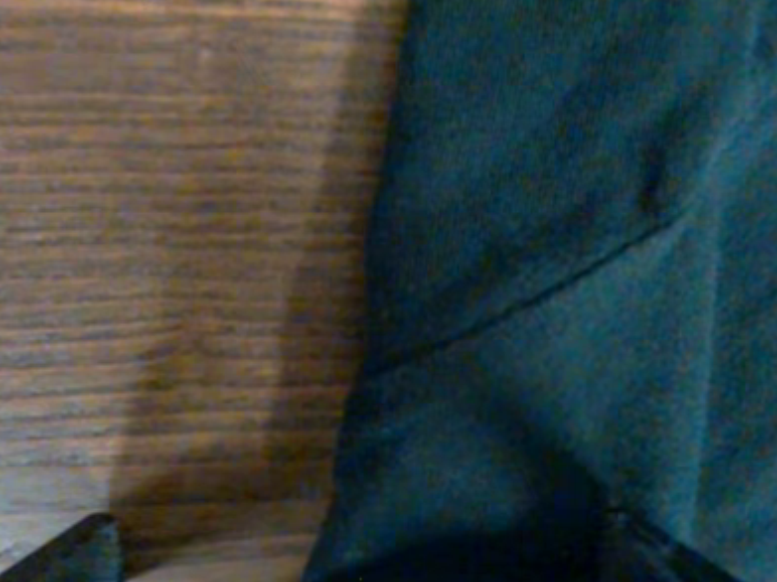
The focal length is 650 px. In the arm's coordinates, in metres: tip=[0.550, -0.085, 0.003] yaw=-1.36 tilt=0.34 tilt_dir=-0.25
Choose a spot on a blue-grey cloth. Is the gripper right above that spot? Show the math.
Blue-grey cloth: pixel (684, 235)
Going straight down, the gripper lands at: (354, 529)
Gap right in the picture ≈ 0.050 m
Gap up in the picture ≈ 0.047 m
Picture right, in the arm's axes = (cos(yaw), sin(yaw)) = (cos(-1.36), sin(-1.36)) = (0.209, -0.978)
Picture up, in the arm's axes = (-sin(yaw), cos(yaw)) = (0.978, 0.209)
Move = gap right × picture right + gap up × picture up = 0.050 × (0.209, -0.978) + 0.047 × (0.978, 0.209) = (0.056, -0.039) m
New position = tip + move = (0.550, -0.085) + (0.056, -0.039) = (0.606, -0.124) m
Length of the move = √(0.056² + (-0.039)²) = 0.068 m
Lined up (within 0.02 m)? 0.068 ≥ 0.02, so no
